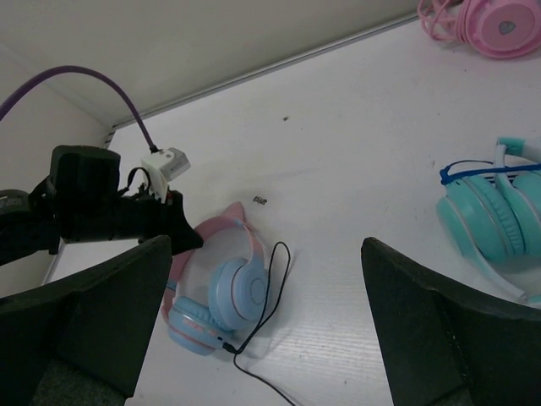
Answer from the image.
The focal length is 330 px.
Q: Estimate the camera's range to the headphones at pixel x=502, y=29. (in m)
A: 0.402 m
Q: Tell me if the earcup at pixel x=194, y=330 would slide into a 0.028 m opening without touching the sides.
A: no
Q: how big is the earcup at pixel x=194, y=330 lengthwise
(in m)
A: 0.078 m
